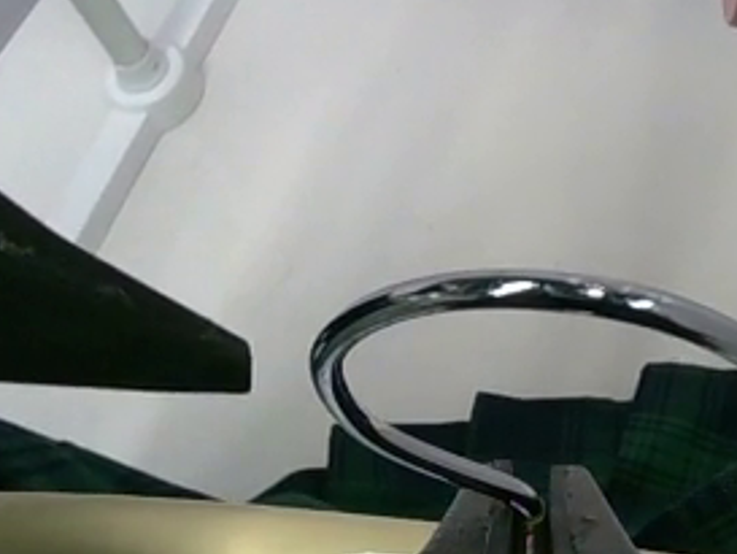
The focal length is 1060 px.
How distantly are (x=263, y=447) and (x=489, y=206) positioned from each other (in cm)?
19.2

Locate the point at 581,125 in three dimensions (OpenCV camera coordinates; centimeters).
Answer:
(12.9, -9.6, 65.0)

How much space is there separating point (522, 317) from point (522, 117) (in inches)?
5.59

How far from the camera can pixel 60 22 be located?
2.790ft

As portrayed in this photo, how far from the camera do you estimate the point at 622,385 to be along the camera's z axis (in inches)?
21.65

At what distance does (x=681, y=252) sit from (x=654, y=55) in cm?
14.5

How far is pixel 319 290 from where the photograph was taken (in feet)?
2.13

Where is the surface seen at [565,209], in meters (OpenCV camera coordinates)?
(0.114, -0.044, 0.623)

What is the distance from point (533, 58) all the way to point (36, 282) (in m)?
0.56

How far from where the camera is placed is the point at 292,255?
669 mm

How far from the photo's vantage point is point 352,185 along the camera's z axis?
683mm

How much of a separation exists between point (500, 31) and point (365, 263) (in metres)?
0.19

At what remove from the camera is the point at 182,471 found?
2.023ft

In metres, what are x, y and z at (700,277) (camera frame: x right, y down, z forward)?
(0.180, -0.005, 0.571)

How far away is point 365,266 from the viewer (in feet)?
2.12

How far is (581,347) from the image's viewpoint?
57.2cm

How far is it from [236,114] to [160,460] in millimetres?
245

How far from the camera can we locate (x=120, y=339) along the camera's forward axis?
18.6 cm
